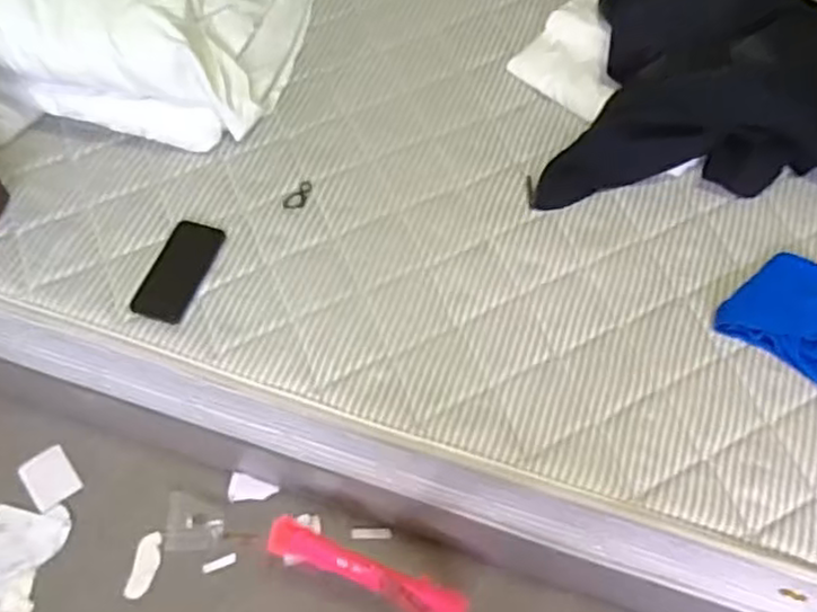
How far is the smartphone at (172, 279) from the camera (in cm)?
109.2
